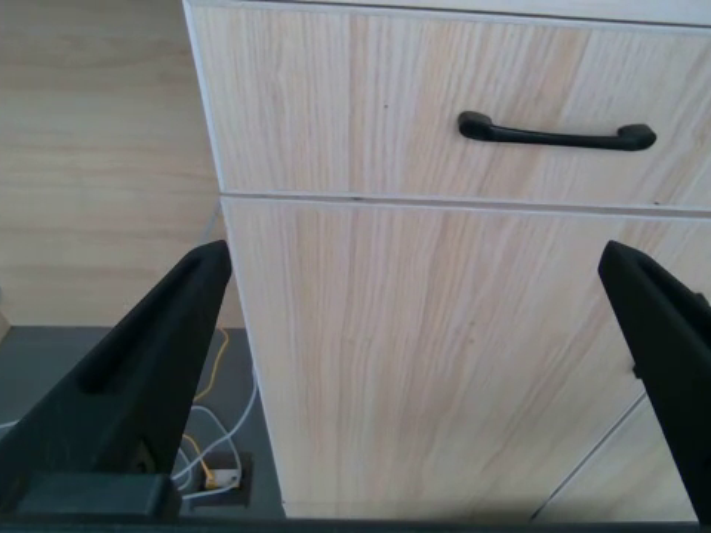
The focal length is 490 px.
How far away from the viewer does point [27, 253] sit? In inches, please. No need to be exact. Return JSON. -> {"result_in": 43}
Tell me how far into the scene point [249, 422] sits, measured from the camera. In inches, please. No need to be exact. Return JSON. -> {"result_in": 42}
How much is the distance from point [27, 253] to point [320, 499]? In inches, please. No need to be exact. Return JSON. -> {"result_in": 32}
